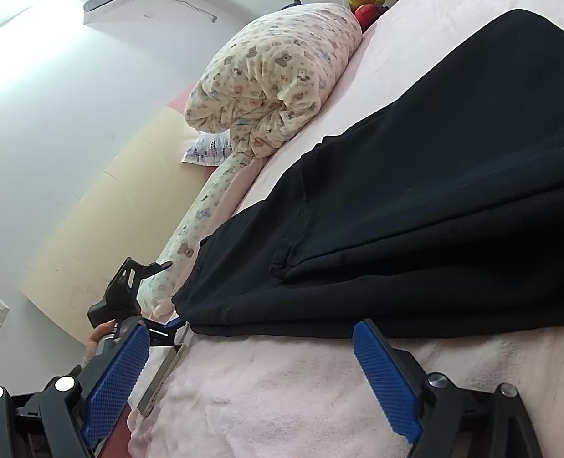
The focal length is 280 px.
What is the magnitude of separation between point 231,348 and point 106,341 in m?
0.215

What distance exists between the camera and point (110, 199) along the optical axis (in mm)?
1059

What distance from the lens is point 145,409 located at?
1.146 ft

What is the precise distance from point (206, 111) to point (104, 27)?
1.614 metres

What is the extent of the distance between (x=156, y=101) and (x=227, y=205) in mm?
1068

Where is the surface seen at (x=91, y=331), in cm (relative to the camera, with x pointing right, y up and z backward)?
(-74.1, -39.6, -86.4)

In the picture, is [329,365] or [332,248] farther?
[332,248]

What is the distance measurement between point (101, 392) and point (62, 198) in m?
1.352

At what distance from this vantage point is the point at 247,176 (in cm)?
86.7

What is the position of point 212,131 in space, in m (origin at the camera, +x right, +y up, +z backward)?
(-0.242, 0.353, -0.950)

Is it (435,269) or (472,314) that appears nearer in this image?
(472,314)

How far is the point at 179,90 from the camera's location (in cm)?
151.6

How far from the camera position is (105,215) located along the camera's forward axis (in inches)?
40.47

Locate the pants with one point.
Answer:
[457, 205]

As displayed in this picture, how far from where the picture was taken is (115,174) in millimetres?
1104

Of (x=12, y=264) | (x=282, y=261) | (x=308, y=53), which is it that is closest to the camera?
(x=282, y=261)

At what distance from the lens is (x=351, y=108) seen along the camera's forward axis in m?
0.455

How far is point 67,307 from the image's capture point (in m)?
0.840
